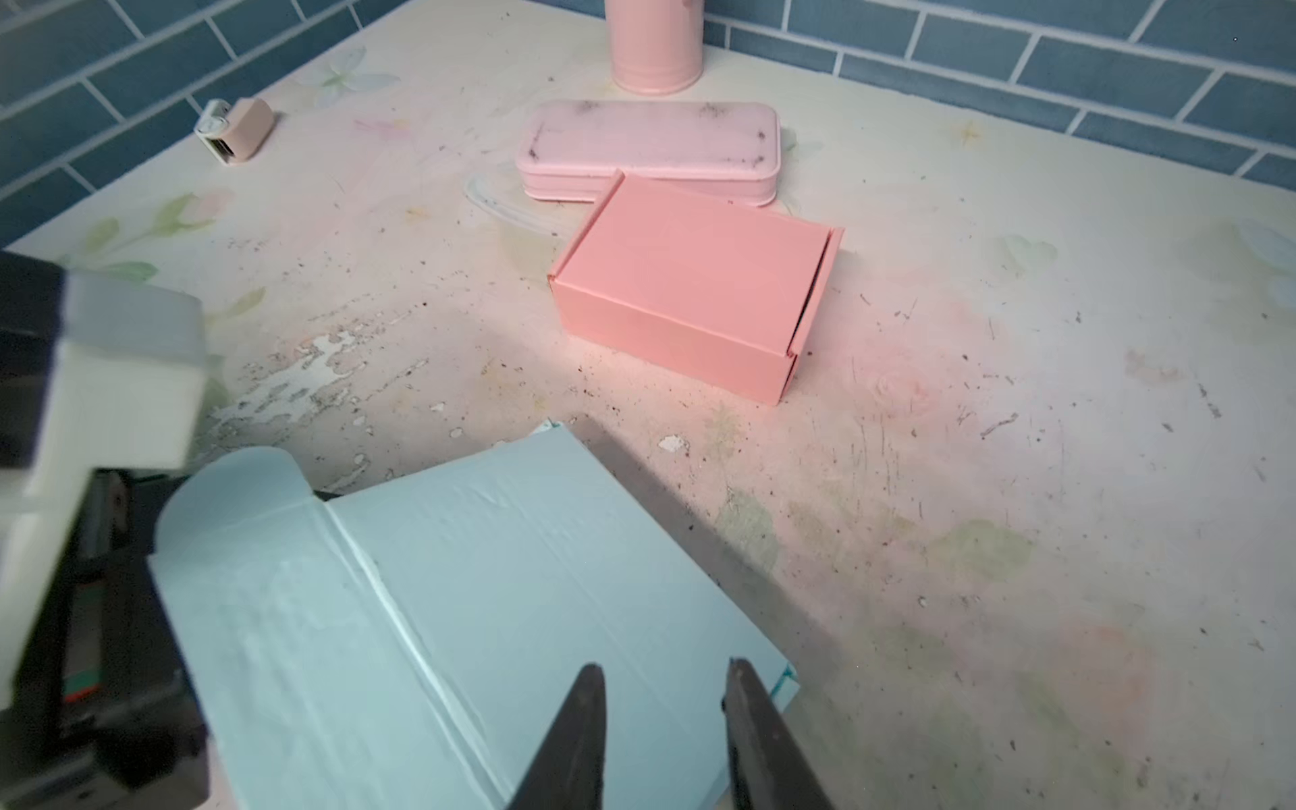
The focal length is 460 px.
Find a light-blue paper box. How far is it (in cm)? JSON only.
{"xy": [389, 622], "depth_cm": 13.7}
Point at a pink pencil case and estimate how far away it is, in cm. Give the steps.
Position in the image: (699, 144)
Endpoints: (518, 148), (780, 154)
Apparent size = sqrt((780 - 518)^2 + (154 - 148)^2) = 262 px
Real size: about 20.2 cm
Distance = focal length * real size / apparent size = 460 * 20.2 / 262 = 35.5 cm
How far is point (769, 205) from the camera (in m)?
0.362
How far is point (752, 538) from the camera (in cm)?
24.0
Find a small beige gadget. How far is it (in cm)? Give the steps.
Position in the image: (236, 127)
Endpoints: (213, 153), (252, 98)
Apparent size = sqrt((252 - 213)^2 + (153 - 98)^2) = 67 px
Real size: about 6.0 cm
Distance = focal length * real size / apparent size = 460 * 6.0 / 67 = 41.2 cm
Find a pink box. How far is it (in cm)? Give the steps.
Position in the image: (686, 279)
Endpoints: (577, 234), (813, 320)
Apparent size = sqrt((813 - 577)^2 + (320 - 234)^2) = 251 px
Real size: about 15.3 cm
Distance = focal length * real size / apparent size = 460 * 15.3 / 251 = 28.0 cm
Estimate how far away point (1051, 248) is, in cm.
32.9
